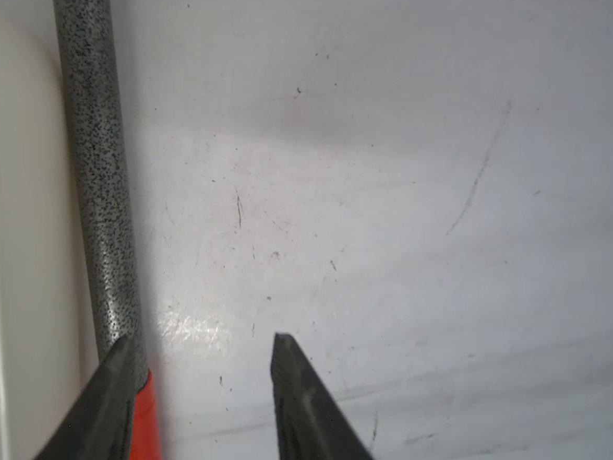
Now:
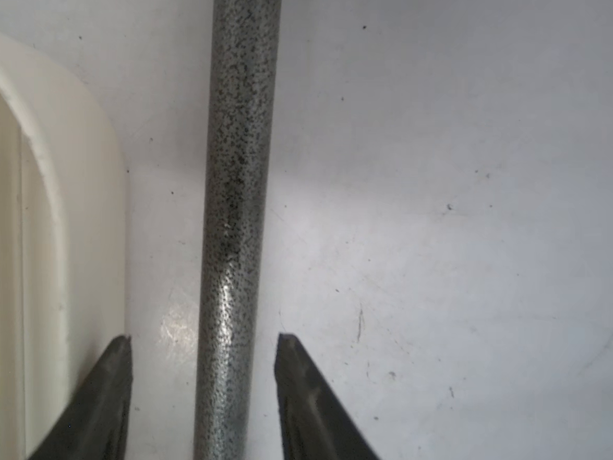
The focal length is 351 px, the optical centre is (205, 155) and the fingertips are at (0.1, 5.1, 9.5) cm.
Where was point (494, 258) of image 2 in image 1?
[347, 133]
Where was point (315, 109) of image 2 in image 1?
[167, 18]
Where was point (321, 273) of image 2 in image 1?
[196, 167]
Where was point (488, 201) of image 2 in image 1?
[332, 80]
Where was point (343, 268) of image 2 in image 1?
[215, 159]
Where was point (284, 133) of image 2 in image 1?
[144, 45]
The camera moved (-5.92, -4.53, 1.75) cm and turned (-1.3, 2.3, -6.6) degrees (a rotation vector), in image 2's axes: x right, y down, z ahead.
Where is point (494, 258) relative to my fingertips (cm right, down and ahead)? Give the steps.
In image 1: (347, 133)
Lens distortion: small
Without the rotation = (347, 133) rotated by (1.3, -2.3, 6.6) degrees = (333, 141)
Parallax in x = 333 - 494 = -161 px
Pixels from centre = 333 - 205 = 128 px
Depth = (focal length * move right - pixels from centre * move ahead) / parallax = (351 * (-5.92) - 128 * 1.75) / (-161) = (-2077.92 - 224) / (-161) = -2301.92 / (-161) = 14.3 cm
Right of the camera ~ 11.8 cm
Down from the camera ~ 3.9 cm
From the fingertips = (right, down, depth) - fingertips = (11.8, 3.9, 14.3) - (0.1, 5.1, 9.5) = (11.7, -1.2, 4.8) cm
Would the fingertips close on that exact spot? no
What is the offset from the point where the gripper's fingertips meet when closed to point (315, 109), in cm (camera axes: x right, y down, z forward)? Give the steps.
In image 1: (167, 18)
Lens distortion: small
Without the rotation = (167, 18) rotated by (1.3, -2.3, 6.6) degrees = (169, 4)
Parallax in x = 169 - 315 = -146 px
Pixels from centre = 169 - 205 = -36 px
Depth = (focal length * move right - pixels from centre * move ahead) / parallax = (351 * (-5.92) - (-36) * 1.75) / (-146) = (-2077.92 - (-63)) / (-146) = -2014.92 / (-146) = 13.8 cm
Right of the camera = (x - centre x) * depth / focal length = (315 - 205) * 13.8 / 351 = 4.3 cm
Down from the camera = (y - centre y) * depth / focal length = (109 - 155) * 13.8 / 351 = -1.8 cm
From the fingertips = (right, down, depth) - fingertips = (4.3, -1.8, 13.8) - (0.1, 5.1, 9.5) = (4.2, -6.9, 4.3) cm
Would the fingertips close on that exact spot? no
